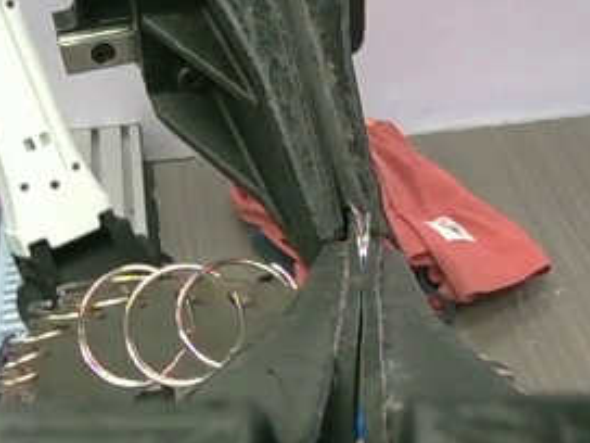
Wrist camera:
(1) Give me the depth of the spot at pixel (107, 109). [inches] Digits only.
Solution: 35
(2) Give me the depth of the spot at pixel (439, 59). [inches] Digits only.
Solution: 36
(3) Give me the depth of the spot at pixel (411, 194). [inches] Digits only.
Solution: 29
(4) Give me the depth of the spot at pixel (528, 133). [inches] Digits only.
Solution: 36
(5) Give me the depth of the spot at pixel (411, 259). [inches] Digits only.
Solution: 27
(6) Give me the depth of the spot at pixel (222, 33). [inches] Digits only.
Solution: 7
